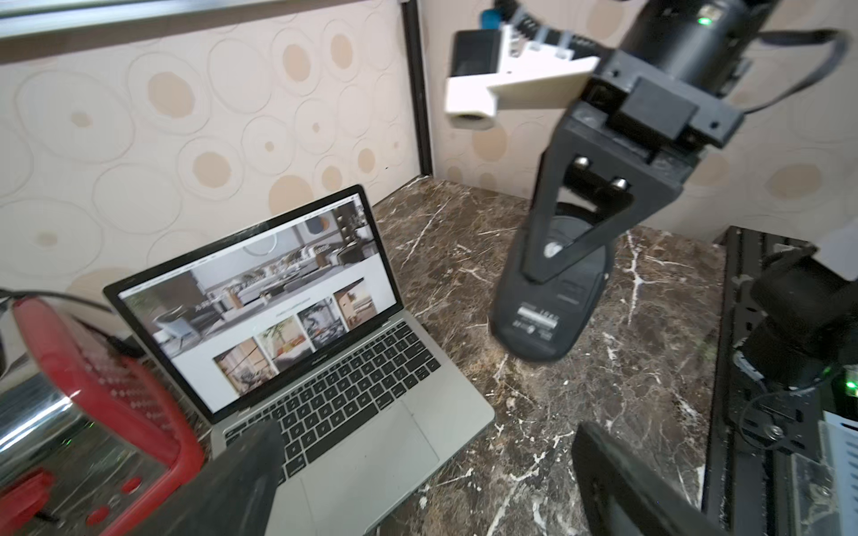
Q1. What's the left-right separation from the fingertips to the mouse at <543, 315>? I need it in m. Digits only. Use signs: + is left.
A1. -0.071

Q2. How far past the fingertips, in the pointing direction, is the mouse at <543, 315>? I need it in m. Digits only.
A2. 0.086

